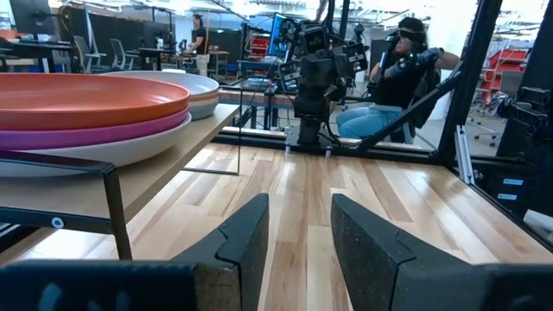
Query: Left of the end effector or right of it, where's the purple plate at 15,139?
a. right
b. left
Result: b. left
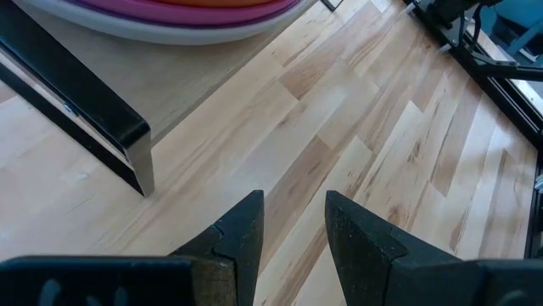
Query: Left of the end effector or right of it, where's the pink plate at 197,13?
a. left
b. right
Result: a. left
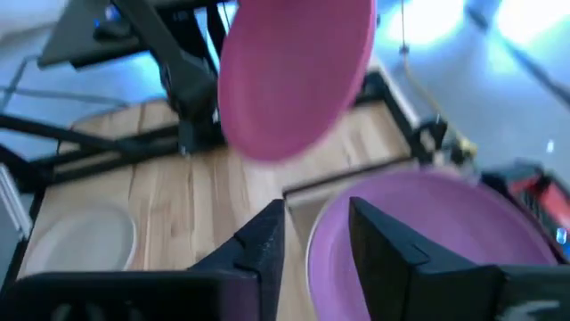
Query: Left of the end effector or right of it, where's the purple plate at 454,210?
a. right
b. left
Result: a. right
